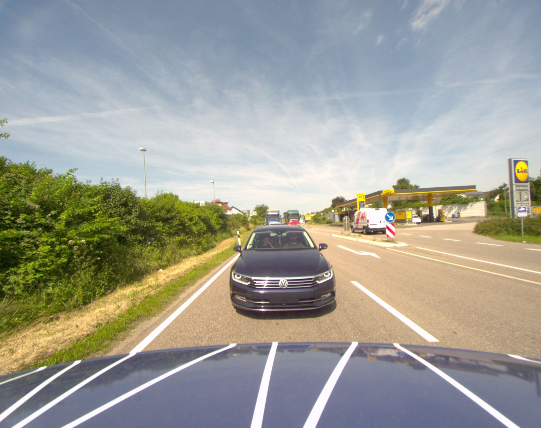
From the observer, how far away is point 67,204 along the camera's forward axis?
25.6ft

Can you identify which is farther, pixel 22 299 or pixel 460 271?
pixel 460 271

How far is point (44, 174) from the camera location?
8.72m

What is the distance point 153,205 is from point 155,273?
5843 millimetres

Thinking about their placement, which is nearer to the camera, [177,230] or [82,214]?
[82,214]

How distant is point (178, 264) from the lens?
463 inches

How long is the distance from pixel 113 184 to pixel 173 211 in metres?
4.79

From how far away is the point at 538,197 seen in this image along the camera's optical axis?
55.3 m

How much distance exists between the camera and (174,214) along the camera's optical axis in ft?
48.6

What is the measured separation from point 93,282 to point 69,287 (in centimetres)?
91

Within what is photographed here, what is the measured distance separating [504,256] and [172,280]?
41.1 ft

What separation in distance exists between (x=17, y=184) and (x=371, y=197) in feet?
143

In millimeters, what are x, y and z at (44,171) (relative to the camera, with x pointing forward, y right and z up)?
(8807, -8174, 1516)

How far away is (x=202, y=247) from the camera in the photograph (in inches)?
626

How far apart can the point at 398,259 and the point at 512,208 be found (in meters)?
18.2

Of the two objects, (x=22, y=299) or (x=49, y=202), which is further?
(x=49, y=202)

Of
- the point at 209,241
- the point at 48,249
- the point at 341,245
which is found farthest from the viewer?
the point at 209,241

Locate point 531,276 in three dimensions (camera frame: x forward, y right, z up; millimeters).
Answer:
(6020, 6895, -1661)

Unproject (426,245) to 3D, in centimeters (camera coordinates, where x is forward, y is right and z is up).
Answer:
(1348, 910, -182)

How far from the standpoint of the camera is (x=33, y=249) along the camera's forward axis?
6.16 meters

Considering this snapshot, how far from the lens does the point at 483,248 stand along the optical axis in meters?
11.6

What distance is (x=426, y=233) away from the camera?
21.6 metres

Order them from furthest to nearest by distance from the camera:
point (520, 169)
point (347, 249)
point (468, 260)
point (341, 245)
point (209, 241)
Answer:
1. point (520, 169)
2. point (209, 241)
3. point (341, 245)
4. point (347, 249)
5. point (468, 260)
